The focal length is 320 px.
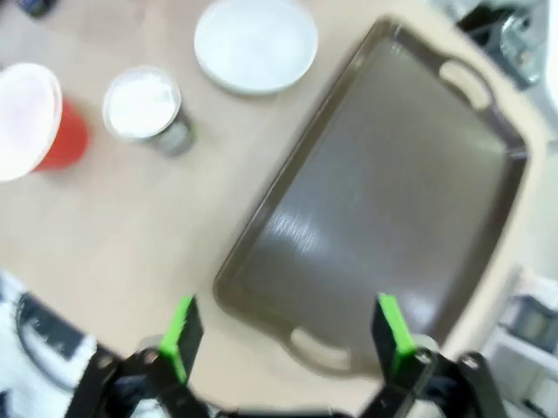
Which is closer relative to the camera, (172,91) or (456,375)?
(456,375)

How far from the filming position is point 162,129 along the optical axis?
7.73 inches

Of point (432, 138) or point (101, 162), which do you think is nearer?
point (101, 162)

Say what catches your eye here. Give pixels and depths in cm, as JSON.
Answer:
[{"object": "pale grey-blue bowl", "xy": [255, 43], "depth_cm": 31.1}, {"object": "upright black can", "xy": [144, 104], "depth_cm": 19.3}]

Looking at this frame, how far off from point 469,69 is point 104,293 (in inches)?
20.00

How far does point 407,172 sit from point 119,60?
350 millimetres

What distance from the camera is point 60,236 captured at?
0.294 meters

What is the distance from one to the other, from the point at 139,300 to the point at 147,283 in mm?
23

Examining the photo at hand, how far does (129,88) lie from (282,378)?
336mm

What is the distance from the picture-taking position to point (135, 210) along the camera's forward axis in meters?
0.305

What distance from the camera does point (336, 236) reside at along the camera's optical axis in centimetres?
33.2

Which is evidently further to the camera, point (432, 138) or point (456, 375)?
point (432, 138)

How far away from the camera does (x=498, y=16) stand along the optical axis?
1.064 m

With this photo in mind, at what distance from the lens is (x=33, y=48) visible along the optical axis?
0.885ft

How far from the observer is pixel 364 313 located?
345mm

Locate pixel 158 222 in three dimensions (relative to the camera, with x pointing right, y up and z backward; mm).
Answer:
(-125, -8, -309)

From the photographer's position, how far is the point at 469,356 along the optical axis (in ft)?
0.287

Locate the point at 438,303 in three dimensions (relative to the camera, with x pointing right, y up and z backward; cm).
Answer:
(20.3, -11.3, -36.1)
